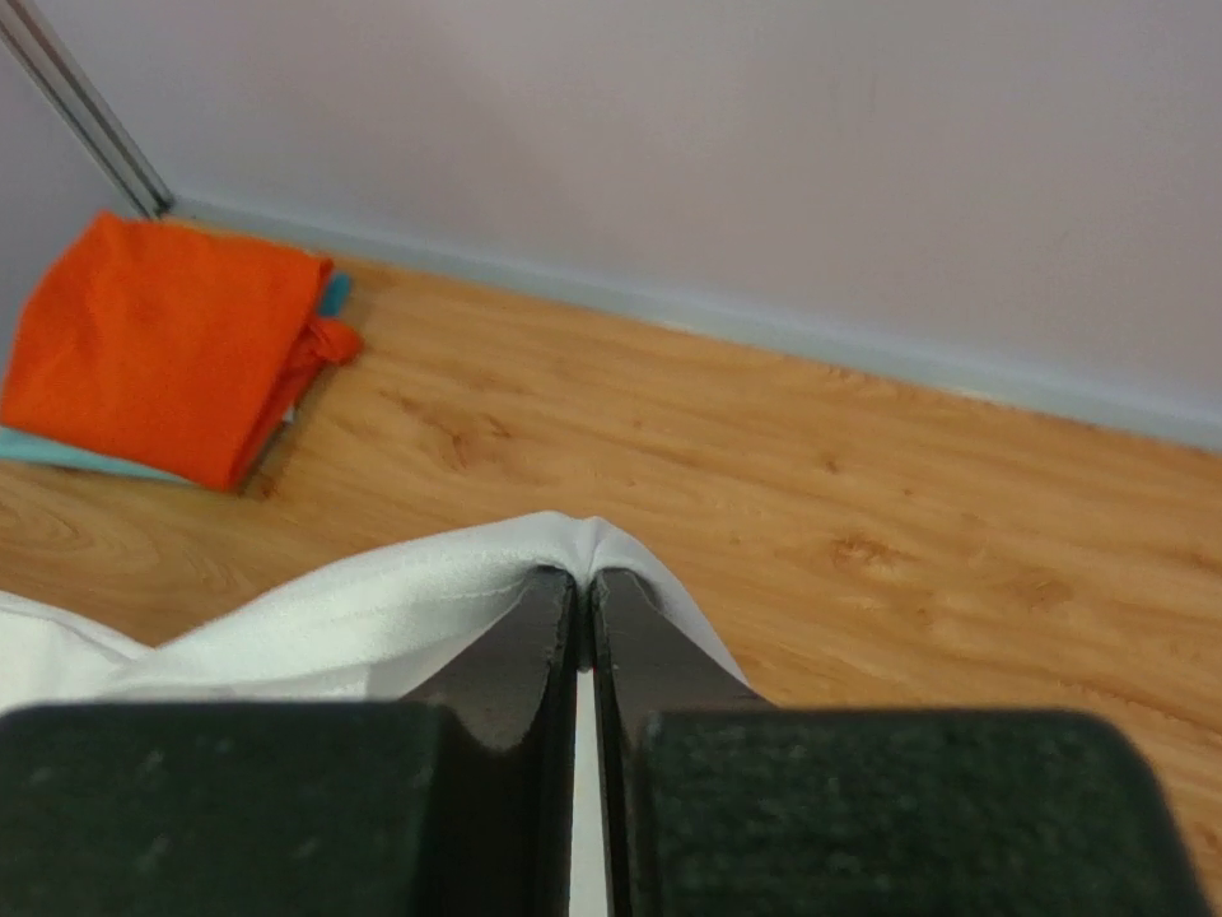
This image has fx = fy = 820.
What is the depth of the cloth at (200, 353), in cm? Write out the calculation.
Real span ≈ 22.9 cm
Edge pixels: (29, 304), (308, 384)
Span in pixels = √((308 − 29)² + (384 − 304)²) = 290 px
Distance from the camera = focal length × real span ÷ span in pixels = 820 × 22.9 ÷ 290 = 64.8 cm
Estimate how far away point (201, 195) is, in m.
0.835
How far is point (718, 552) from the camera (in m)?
0.576
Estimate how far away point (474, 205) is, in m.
0.684
